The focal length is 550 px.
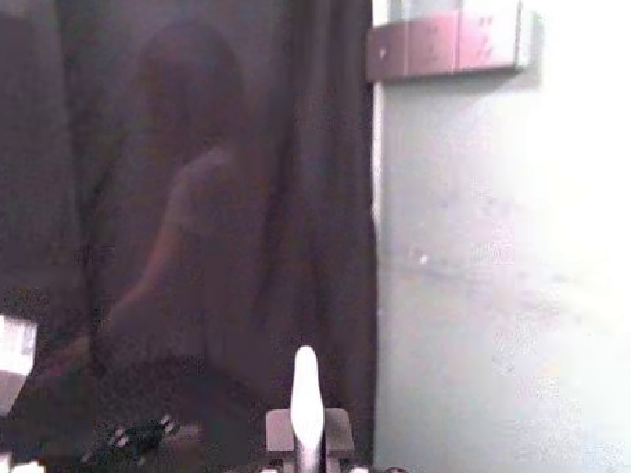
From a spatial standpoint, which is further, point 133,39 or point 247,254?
point 247,254

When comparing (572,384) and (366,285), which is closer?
(572,384)

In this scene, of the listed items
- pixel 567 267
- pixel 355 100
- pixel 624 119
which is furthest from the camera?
pixel 355 100

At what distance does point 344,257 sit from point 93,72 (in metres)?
0.508

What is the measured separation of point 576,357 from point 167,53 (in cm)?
73.1

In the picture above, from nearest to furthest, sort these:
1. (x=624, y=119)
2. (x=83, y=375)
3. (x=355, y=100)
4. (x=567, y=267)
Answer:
(x=624, y=119), (x=567, y=267), (x=83, y=375), (x=355, y=100)

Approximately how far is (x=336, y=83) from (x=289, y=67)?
8.5 centimetres

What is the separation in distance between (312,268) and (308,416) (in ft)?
2.720

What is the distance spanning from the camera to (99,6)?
74.8 centimetres

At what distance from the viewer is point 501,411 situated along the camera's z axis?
33.96 inches

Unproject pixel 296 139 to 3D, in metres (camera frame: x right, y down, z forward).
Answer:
(-0.034, -0.165, 0.927)

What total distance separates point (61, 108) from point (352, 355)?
633 millimetres

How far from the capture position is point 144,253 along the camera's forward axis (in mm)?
869

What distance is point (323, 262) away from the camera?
0.977 metres

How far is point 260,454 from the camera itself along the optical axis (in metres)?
0.660

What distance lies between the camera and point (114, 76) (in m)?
0.780

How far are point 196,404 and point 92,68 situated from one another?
1.674ft

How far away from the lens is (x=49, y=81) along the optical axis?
728mm

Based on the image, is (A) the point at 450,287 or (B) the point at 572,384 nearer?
(B) the point at 572,384

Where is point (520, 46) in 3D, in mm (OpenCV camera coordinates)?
(274, -255, 746)

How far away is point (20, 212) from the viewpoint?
74.5 cm

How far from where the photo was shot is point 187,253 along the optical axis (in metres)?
0.905

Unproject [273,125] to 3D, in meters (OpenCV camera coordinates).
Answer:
(-0.071, -0.187, 0.912)
